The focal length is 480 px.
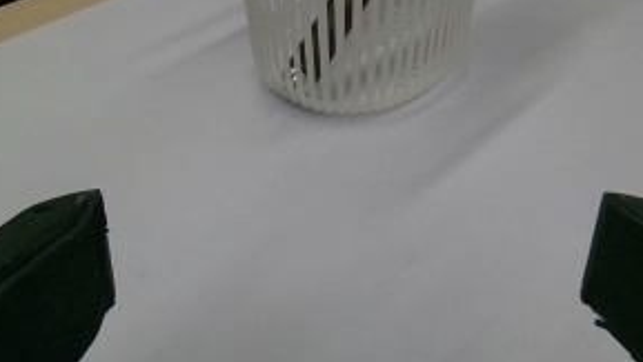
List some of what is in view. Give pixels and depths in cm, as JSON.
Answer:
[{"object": "basket", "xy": [359, 25], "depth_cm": 21.3}]

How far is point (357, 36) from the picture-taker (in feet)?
0.71

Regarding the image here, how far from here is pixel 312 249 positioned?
0.20 meters

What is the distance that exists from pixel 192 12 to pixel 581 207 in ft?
0.89

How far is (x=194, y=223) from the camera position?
0.699ft

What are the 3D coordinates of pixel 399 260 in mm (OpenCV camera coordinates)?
(32, 33, 197)

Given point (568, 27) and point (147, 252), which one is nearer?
point (147, 252)

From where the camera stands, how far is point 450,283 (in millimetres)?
189

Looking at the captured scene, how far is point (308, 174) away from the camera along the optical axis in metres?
0.23

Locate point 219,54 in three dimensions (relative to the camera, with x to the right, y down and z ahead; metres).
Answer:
(-0.063, -0.078, 0.302)

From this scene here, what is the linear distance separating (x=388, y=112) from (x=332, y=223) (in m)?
0.08

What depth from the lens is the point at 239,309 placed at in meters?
0.18

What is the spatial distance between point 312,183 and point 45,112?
16.1 cm

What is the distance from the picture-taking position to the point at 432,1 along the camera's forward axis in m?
0.22

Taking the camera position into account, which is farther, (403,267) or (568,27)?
(568,27)

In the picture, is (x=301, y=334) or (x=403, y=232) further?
(x=403, y=232)

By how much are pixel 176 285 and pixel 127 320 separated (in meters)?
0.02

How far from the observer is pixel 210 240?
20.7cm
